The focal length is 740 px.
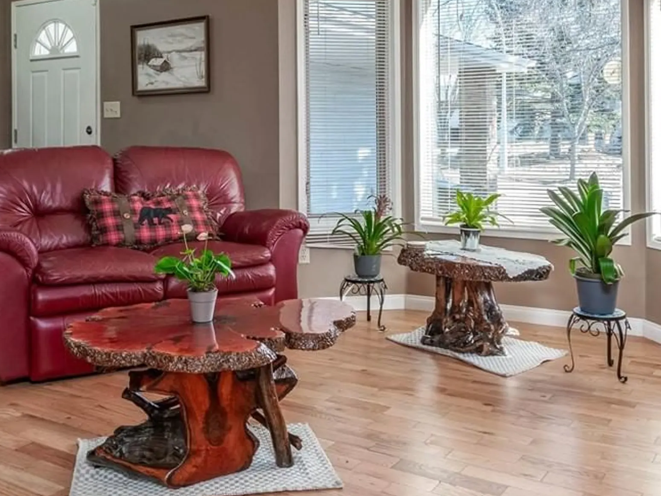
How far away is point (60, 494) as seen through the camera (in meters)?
2.26

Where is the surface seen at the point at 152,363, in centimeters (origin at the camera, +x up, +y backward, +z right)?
(-32, -213, -51)

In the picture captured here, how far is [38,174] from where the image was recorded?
3905mm

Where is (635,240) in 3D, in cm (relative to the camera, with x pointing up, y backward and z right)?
(6, -421, 168)

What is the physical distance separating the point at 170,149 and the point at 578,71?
241 cm

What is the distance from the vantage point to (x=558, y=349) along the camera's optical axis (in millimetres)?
3890

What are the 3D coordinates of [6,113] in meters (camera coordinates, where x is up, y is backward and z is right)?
(1.12, -5.86, -2.67)

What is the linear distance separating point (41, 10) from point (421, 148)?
10.7ft

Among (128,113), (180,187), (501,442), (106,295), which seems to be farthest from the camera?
(128,113)

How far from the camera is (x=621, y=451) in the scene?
264 centimetres

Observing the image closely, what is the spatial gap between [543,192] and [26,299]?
2884 mm

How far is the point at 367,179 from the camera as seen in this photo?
15.5ft

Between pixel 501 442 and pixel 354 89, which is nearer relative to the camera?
pixel 501 442

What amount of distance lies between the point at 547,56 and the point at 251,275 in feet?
7.09

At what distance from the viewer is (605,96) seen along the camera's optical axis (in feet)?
13.7

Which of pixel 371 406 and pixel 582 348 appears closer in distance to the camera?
pixel 371 406

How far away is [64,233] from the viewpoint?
382 cm

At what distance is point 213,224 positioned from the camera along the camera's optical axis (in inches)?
163

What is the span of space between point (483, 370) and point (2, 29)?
468 centimetres

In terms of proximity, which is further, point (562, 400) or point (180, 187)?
point (180, 187)

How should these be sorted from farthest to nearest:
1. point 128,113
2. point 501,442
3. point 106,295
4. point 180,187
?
point 128,113 > point 180,187 > point 106,295 > point 501,442

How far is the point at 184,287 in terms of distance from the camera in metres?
3.49

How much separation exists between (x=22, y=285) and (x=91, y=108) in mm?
2502
